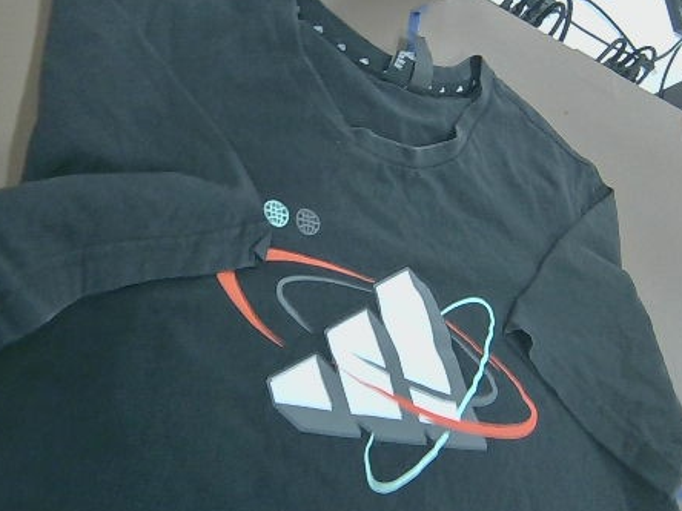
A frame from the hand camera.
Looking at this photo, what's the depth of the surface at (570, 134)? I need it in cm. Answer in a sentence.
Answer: It's 64.2cm away.
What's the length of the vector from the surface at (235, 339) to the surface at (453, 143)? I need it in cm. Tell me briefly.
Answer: Somewhere around 24.0cm.
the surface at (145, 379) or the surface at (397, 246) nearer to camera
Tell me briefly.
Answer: The surface at (145, 379), I think.
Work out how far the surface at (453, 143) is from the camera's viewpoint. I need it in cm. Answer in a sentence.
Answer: It's about 53.4cm away.
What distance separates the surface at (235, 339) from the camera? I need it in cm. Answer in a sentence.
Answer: It's 38.9cm away.
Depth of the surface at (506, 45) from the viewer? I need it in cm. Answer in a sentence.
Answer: It's roughly 62.2cm from the lens.
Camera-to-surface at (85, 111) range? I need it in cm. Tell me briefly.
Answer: Around 36.9cm.
